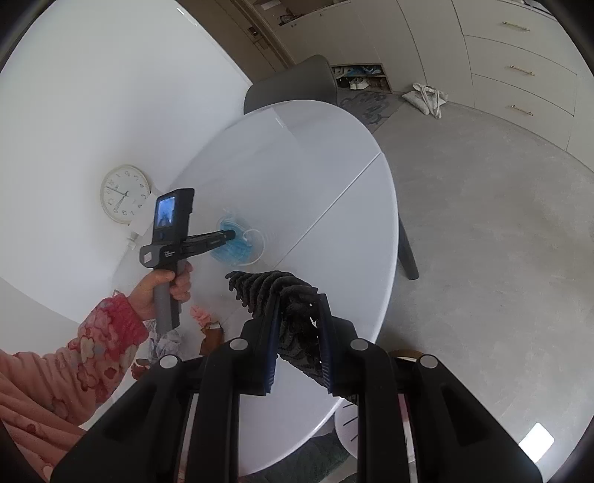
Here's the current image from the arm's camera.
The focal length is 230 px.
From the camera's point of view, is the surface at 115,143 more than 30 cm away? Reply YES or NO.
YES

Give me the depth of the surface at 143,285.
Roughly 28.2 cm

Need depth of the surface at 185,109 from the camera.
Roughly 76.1 cm

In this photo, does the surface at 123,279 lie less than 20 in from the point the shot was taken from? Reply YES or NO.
NO

